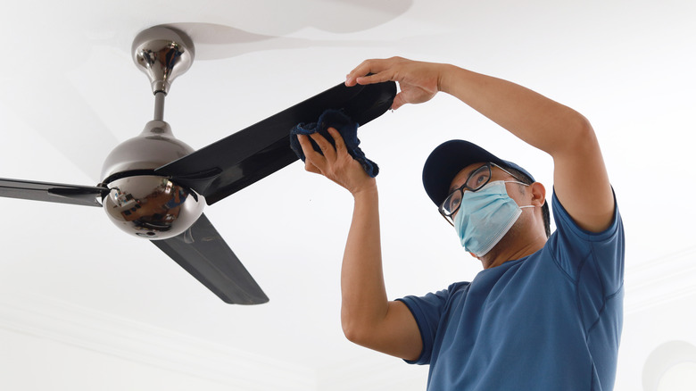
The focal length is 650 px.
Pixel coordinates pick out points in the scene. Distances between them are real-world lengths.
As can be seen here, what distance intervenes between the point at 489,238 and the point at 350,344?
8.24 ft

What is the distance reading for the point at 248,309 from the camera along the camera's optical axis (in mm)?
3396

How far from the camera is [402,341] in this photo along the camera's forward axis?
1.33 metres

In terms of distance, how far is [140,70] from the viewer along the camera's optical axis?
6.16 ft

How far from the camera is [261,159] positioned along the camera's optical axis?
53.7 inches

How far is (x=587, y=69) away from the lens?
198 centimetres

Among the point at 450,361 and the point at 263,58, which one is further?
the point at 263,58

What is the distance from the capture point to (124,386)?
3506mm

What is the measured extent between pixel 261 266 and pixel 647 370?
70.3 inches

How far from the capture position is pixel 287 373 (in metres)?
4.05

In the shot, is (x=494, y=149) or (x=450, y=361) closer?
(x=450, y=361)

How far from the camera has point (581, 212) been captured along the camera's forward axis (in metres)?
1.07

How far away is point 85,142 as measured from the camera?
220 centimetres

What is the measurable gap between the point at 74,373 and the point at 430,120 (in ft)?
7.80

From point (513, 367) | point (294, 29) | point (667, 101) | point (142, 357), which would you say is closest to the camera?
point (513, 367)

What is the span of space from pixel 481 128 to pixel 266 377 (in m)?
2.40

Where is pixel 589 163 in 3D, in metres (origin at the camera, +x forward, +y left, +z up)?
(1.05, -0.39, 0.05)

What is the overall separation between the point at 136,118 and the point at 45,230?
930 millimetres

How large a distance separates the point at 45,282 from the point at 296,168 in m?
1.58

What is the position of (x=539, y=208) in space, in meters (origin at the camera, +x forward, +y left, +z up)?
(1.57, -0.46, -0.03)

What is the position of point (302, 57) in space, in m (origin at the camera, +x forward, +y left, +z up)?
(1.89, 0.13, 0.40)

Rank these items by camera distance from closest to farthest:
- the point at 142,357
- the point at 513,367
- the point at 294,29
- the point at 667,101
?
the point at 513,367
the point at 294,29
the point at 667,101
the point at 142,357

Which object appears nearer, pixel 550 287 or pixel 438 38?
pixel 550 287
